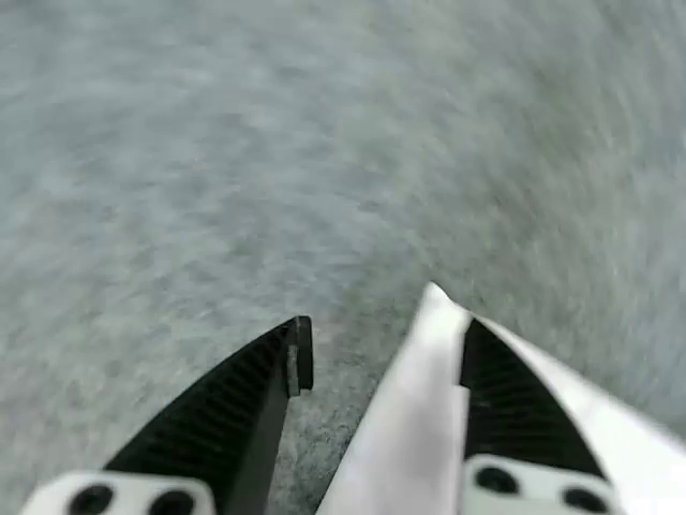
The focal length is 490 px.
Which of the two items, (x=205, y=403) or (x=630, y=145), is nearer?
(x=205, y=403)

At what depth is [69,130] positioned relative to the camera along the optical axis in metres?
0.136

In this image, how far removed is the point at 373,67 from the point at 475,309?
3.42 inches

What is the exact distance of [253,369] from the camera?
10.9 cm

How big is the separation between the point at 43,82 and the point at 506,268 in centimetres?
15.2

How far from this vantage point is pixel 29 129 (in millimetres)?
134

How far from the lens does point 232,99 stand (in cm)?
14.4

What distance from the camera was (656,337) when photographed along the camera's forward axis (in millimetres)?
180

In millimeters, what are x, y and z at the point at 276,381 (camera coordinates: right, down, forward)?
(-12, 29, 109)

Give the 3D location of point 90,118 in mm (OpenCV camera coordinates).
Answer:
(-67, -37, 137)

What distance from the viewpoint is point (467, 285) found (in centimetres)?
16.7

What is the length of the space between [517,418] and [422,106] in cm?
10.0

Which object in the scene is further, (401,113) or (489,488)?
(401,113)

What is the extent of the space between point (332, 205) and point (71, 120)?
0.078 metres

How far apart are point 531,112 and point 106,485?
0.156 m

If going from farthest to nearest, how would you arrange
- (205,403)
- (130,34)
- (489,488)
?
(130,34)
(205,403)
(489,488)

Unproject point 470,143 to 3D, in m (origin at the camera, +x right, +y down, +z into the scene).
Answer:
(0.045, -0.035, 0.159)

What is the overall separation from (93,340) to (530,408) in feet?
0.396

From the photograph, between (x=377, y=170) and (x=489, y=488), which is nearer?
(x=489, y=488)

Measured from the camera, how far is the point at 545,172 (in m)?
0.166

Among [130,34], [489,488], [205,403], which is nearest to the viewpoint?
[489,488]

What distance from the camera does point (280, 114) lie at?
14.7cm

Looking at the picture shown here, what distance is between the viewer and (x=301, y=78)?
0.146 metres
